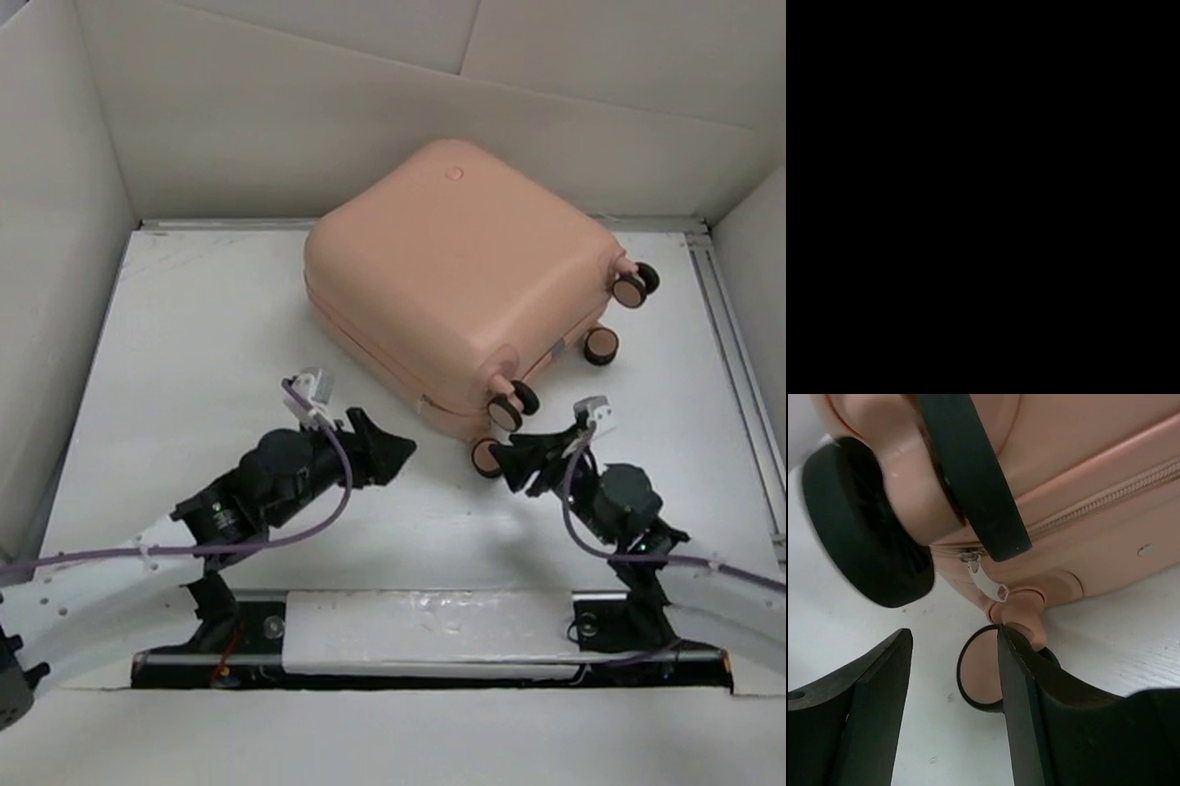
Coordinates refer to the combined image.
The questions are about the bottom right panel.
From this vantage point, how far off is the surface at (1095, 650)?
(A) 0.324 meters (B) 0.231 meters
(B)

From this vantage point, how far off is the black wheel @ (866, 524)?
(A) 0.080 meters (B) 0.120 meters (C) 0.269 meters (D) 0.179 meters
(A)

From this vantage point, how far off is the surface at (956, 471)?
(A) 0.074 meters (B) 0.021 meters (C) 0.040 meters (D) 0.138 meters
(A)

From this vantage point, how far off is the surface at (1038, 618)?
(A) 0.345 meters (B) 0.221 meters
(B)

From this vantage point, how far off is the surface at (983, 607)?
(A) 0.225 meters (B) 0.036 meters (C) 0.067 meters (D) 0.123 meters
(A)

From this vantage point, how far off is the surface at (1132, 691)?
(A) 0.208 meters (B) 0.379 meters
(A)

